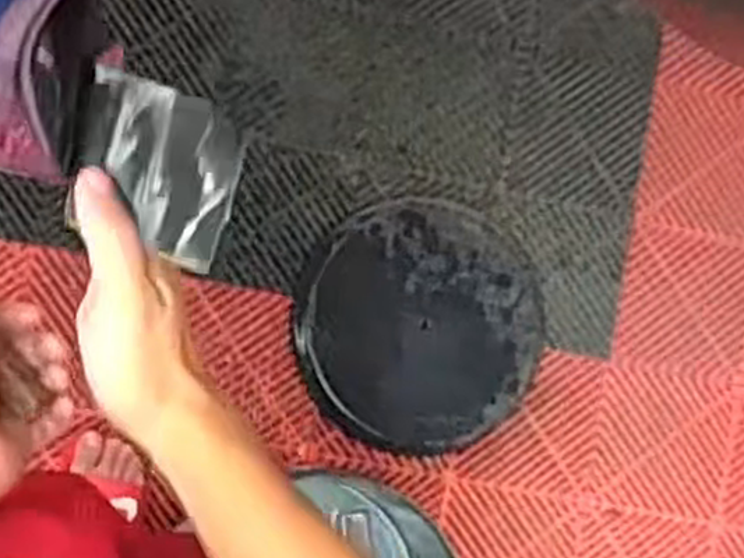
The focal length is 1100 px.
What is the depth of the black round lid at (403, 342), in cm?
144.0
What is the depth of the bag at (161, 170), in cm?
47.6
